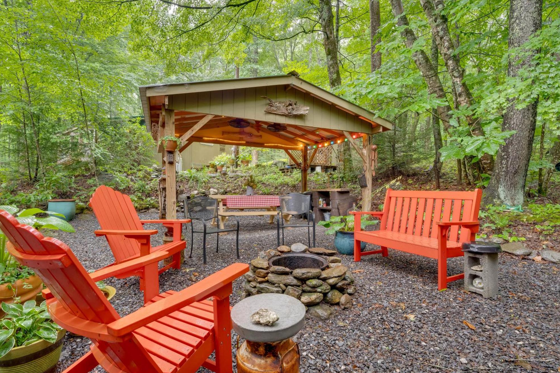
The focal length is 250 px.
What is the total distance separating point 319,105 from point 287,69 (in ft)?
25.3

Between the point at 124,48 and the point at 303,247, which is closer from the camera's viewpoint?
the point at 303,247

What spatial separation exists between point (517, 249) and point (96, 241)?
676 centimetres

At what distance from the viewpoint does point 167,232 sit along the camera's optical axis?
3381mm

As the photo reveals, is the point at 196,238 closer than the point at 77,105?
Yes

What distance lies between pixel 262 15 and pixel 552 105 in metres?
7.12

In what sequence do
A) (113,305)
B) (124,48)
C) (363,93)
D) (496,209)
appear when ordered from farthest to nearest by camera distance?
(124,48) → (363,93) → (496,209) → (113,305)

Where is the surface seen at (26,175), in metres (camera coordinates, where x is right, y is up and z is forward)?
(-7.48, 0.34, 7.23)

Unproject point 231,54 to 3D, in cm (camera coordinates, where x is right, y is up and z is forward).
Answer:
(-149, 406, 751)

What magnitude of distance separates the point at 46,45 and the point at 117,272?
27.7 feet

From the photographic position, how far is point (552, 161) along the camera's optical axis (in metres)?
4.85

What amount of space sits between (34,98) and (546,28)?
10.6 metres

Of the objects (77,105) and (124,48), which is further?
(124,48)

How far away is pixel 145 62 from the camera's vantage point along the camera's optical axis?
9927mm

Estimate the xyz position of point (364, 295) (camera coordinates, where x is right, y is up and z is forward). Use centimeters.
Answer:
(82, -105, 237)

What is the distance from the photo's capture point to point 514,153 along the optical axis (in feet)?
13.6

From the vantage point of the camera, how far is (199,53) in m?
14.6

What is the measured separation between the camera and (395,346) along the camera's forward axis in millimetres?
1670

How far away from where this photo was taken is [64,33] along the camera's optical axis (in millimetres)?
6265

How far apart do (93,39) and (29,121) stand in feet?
12.6

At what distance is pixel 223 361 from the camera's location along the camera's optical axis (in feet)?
4.08

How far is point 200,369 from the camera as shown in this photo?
1.52 m

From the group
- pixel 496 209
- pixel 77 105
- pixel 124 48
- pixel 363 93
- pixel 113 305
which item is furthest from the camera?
pixel 124 48
